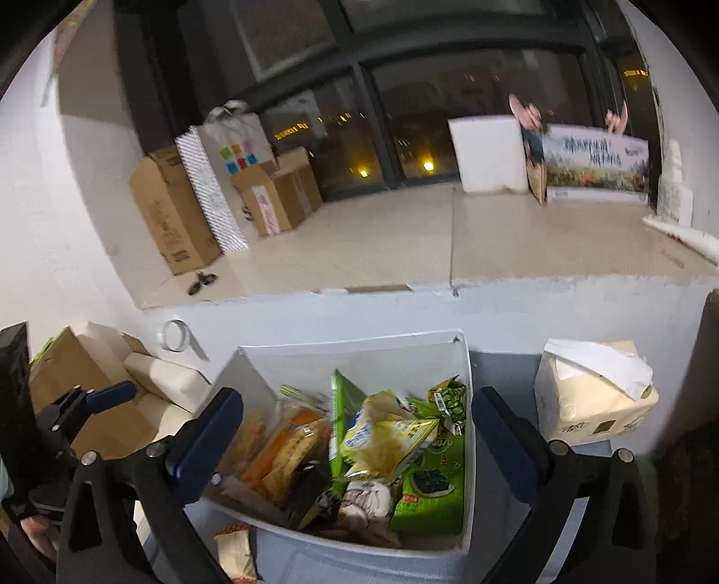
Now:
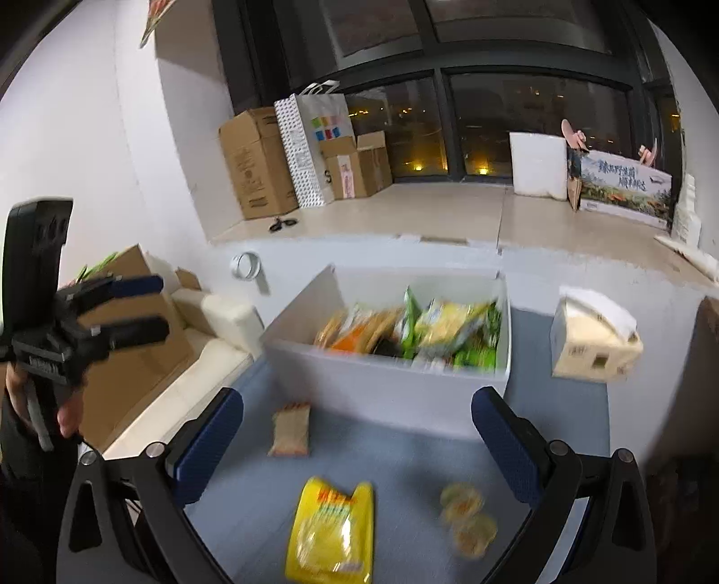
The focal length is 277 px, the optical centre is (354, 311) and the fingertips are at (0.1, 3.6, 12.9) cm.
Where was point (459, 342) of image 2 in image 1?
[403, 468]
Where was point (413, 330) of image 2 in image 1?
[341, 450]
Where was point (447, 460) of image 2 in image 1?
out of view
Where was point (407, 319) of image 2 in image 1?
[336, 424]
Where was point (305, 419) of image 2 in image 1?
[245, 547]
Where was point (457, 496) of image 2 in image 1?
out of view
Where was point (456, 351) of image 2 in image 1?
[402, 473]
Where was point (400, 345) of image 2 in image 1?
[327, 468]
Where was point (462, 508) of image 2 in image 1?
out of view
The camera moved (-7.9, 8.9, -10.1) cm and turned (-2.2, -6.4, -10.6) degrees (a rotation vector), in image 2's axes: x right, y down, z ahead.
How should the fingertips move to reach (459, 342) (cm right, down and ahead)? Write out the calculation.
Same point in image 1: (403, 468)
Lens distortion: too large to triangulate
Depth ≈ 28.8 cm
Right of the camera ≈ 11.5 cm
Down from the camera ≈ 3.5 cm
From the fingertips = (right, down, depth) - fingertips = (11.5, 3.5, 28.8) - (0.1, 3.6, 12.9) = (11.4, -0.1, 15.9) cm
Between the fingers? no
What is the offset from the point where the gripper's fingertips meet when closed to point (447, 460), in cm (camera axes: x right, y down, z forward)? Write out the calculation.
Same point in image 1: out of view, so can't triangulate
Depth ≈ 26.1 cm
Right of the camera ≈ 10.3 cm
Down from the camera ≈ 16.5 cm
From the fingertips = (right, down, depth) - fingertips = (10.3, 16.5, 26.1) - (0.1, 3.6, 12.9) = (10.2, 12.9, 13.2) cm
Between the fingers? no
